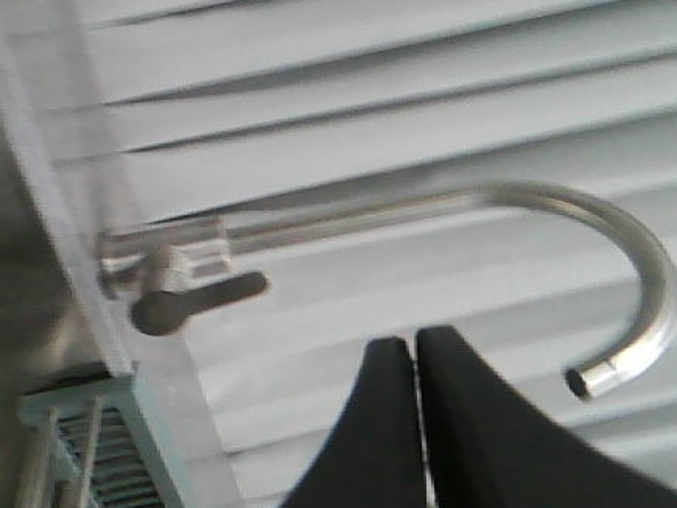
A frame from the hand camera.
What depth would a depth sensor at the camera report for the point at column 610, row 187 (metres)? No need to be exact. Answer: The camera is 0.74 m from the point at column 610, row 187.
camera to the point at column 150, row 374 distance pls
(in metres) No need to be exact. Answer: Roughly 0.62 m.
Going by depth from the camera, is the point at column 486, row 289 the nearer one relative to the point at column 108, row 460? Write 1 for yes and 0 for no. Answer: 0
